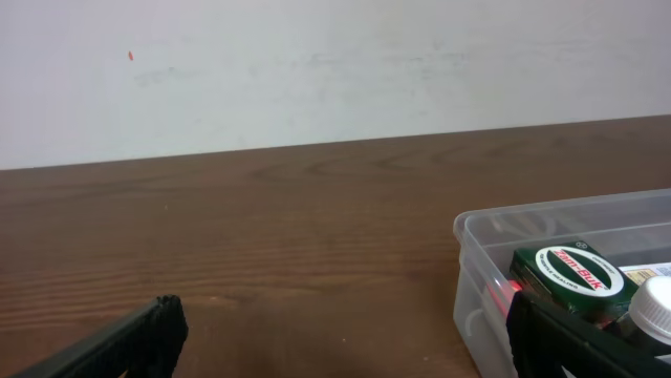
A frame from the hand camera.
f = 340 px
How far would I have to move to get from the white wall at <314, 72> to the green box at <571, 275> in a straight line? Use inches. Number only.
17.5

What's farther from the viewpoint: the green box at <571, 275> or point <613, 177>?
point <613, 177>

I'd like the distance from the camera to point <120, 167>. Use inches. Number only.
21.8

Find the real distance, not the image one, between point <83, 238> and point <273, 294>. Use inches. Number only.
10.1

Next: depth of point <541, 112> minus depth of point <461, 180>. Use inches. Number only.
6.0

am i right that point <255, 233> is further from camera than the white wall at <314, 72>
No.

